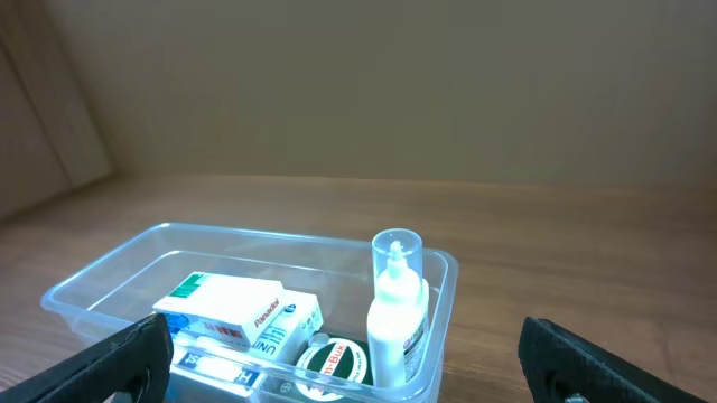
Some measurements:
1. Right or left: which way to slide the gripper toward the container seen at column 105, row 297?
left
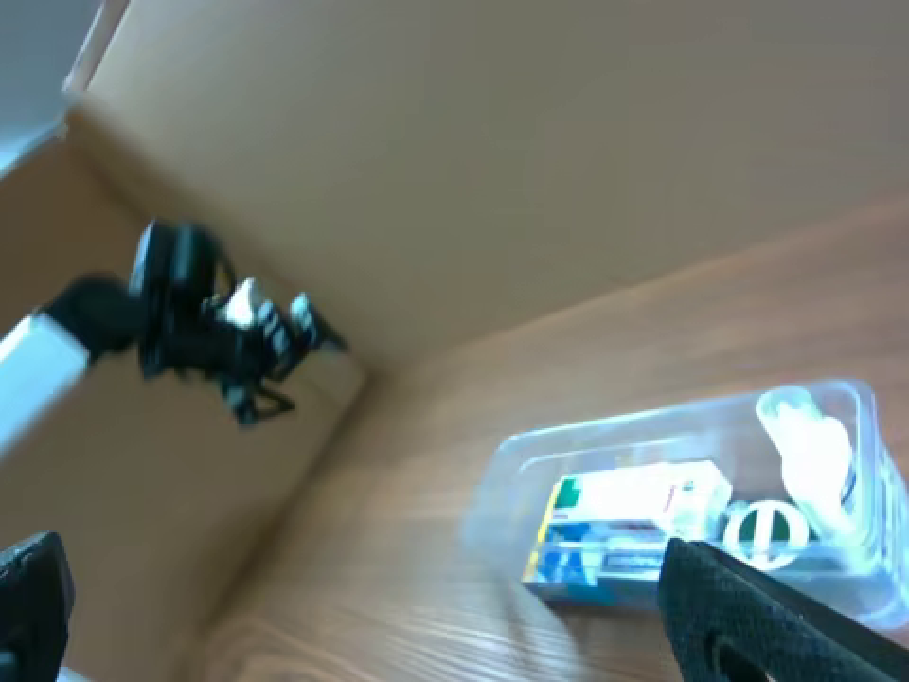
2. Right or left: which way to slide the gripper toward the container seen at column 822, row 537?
right
